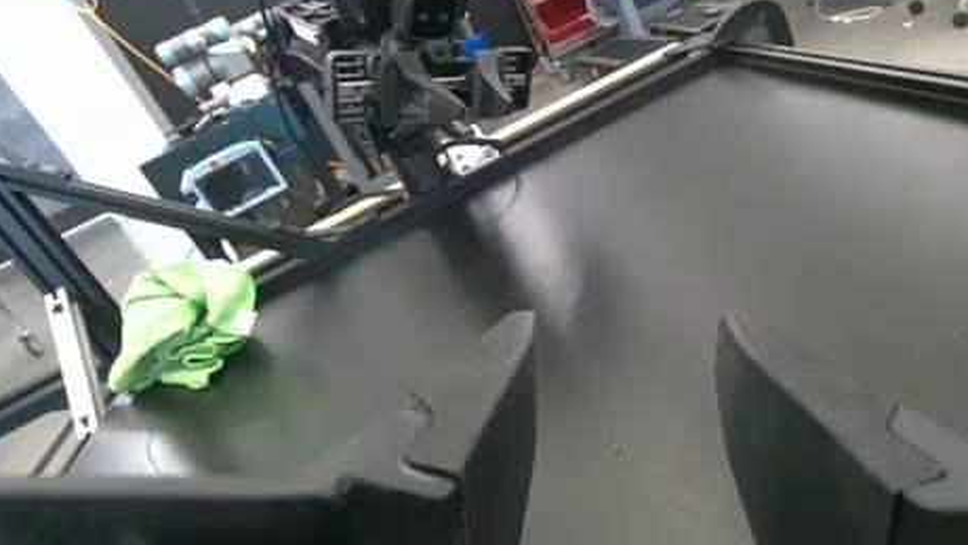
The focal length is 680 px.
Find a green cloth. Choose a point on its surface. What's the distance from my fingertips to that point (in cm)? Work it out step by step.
Where the fingertips would meet: at (633, 336), depth ≈ 10.9 cm
Green cloth: at (190, 314), depth ≈ 61.4 cm
Ahead = object depth − fingertip depth = 61.4 − 10.9 = 50.5 cm
Right of the fingertips ≈ -35.3 cm
Down from the fingertips ≈ 6.7 cm
Straight-line distance = √(ahead² + right² + down²) = √(50.5² + (-35.3)² + 6.7²) = 62.0 cm
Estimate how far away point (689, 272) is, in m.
0.458
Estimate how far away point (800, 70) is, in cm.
65.9
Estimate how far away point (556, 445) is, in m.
0.366
